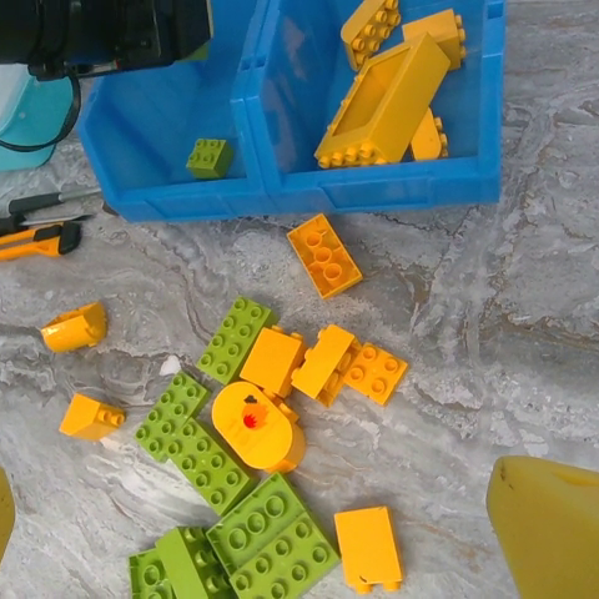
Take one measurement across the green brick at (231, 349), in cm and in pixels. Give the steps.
True size ≈ 6.3 cm
Edge pixels: (214, 378), (260, 304)
Size in the image = √((260 - 214)² + (378 - 304)²) = 87 px
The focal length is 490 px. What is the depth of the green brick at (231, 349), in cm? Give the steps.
Distance from the camera = focal length × true size / size in the image = 490 × 6.3 / 87 = 35.5 cm
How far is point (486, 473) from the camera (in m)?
0.277
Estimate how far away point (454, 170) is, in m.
0.298
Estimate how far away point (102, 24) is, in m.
0.270
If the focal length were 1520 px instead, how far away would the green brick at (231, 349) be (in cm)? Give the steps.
Distance from the camera = focal length × true size / size in the image = 1520 × 6.3 / 87 = 110.1 cm
